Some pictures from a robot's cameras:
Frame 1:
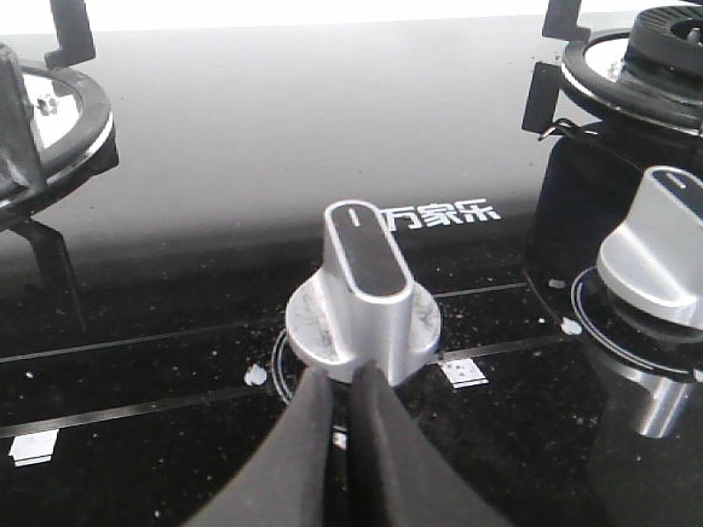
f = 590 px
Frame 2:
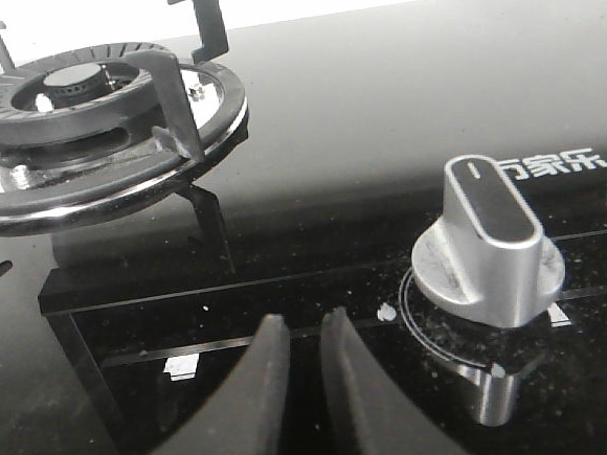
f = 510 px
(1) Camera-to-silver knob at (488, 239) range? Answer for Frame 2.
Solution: Somewhere near 0.127 m.
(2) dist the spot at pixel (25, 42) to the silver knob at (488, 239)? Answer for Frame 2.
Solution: About 0.589 m.
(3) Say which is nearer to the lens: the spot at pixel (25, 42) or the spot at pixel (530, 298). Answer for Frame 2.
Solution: The spot at pixel (530, 298), by the look of it.
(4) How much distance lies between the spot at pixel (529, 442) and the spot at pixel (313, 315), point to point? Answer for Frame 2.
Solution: My estimate is 0.071 m.
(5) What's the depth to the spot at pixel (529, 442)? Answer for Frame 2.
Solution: The camera is 0.127 m from the spot at pixel (529, 442).
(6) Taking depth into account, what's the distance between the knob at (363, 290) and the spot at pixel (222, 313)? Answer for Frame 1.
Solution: Looks like 0.071 m.
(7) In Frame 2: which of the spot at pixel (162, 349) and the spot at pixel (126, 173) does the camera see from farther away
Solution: The spot at pixel (126, 173) is further away.
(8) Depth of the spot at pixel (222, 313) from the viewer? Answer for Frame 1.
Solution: Looks like 0.190 m.
